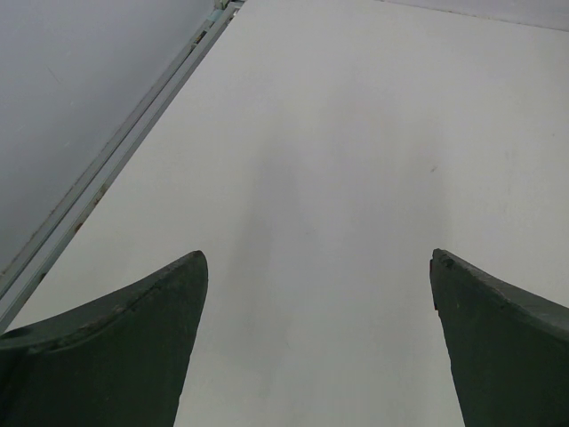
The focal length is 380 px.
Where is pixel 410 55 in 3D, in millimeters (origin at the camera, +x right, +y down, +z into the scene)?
(134, -167, 392)

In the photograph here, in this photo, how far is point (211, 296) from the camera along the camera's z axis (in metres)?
0.255

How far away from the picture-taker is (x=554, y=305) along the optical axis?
8.6cm

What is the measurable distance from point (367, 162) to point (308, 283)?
11.9 cm

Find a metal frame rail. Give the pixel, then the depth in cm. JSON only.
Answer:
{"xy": [113, 156], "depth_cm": 36.1}

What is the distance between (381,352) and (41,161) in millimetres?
296

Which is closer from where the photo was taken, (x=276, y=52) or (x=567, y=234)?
(x=567, y=234)

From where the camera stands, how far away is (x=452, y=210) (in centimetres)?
28.0

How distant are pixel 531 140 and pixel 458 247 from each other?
5.52 inches

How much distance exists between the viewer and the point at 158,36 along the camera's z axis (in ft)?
1.374

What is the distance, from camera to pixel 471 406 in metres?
0.106

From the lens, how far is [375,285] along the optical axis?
0.251m

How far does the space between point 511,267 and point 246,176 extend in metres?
0.208

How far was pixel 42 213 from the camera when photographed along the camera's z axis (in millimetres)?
329

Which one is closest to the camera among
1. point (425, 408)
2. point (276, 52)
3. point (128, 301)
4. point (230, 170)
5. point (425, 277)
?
point (128, 301)

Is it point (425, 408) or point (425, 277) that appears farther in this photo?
point (425, 277)

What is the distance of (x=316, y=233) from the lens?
277mm

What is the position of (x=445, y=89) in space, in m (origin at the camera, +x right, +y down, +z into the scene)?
(0.158, -0.122, 0.359)
